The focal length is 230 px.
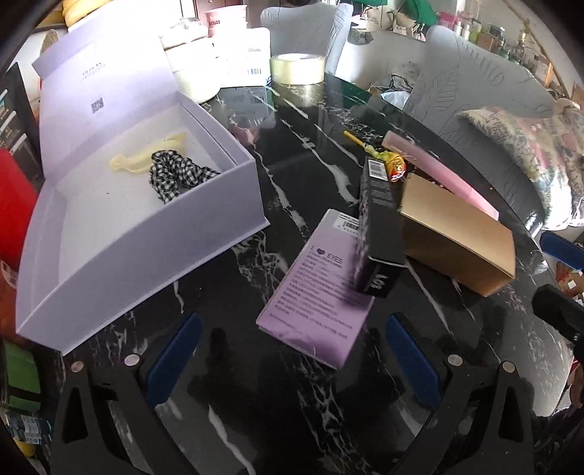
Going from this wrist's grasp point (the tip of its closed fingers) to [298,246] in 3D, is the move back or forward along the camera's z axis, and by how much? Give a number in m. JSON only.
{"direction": "forward", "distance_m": 0.022}

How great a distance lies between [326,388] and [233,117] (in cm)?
31.2

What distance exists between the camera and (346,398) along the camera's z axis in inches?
3.98

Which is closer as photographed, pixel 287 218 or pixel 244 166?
pixel 244 166

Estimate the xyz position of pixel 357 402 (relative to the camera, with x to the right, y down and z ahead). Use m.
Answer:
(0.037, 0.087, 0.099)

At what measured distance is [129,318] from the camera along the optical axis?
12.4 cm

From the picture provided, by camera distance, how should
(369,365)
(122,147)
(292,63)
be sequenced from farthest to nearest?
(292,63), (122,147), (369,365)

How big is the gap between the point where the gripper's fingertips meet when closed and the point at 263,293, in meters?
0.018

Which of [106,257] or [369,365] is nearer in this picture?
[106,257]

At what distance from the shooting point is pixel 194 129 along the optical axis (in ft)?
0.701

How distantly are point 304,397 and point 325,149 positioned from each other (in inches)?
8.38

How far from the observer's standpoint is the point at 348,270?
124mm

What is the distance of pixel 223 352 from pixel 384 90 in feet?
6.602

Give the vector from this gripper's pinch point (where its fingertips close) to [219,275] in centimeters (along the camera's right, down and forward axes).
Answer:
(-4.7, -1.6, 1.2)

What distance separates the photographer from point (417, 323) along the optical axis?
0.121m

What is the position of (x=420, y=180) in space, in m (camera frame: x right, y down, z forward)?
(0.091, -0.047, 0.133)

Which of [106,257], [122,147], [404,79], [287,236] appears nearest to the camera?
[106,257]

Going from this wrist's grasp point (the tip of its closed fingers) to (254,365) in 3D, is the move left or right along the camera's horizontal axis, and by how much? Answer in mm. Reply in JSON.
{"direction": "left", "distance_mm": 20}

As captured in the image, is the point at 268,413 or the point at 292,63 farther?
the point at 292,63

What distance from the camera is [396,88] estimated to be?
134.1 centimetres

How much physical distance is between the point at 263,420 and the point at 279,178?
0.181 meters

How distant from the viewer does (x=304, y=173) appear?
191 millimetres

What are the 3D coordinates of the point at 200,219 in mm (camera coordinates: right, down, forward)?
(-51, -16, 119)

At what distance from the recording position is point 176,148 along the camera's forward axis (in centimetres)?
19.5

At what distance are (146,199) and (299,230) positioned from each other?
0.149 m

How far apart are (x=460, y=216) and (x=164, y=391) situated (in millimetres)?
187

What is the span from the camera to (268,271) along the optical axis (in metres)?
0.143
